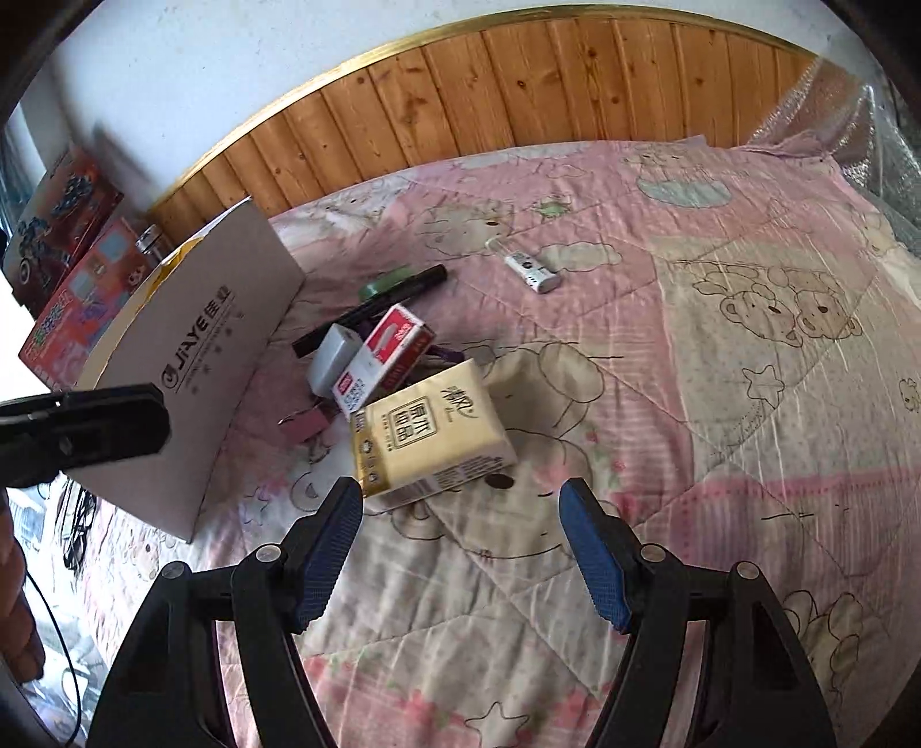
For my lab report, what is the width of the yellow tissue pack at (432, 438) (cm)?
6.4cm
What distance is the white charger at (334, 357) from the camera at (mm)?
194mm
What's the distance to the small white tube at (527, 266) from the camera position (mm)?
218mm
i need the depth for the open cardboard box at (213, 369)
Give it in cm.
21.4cm
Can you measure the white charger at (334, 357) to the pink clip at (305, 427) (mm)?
45mm
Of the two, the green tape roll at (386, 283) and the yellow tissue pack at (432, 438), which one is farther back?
The green tape roll
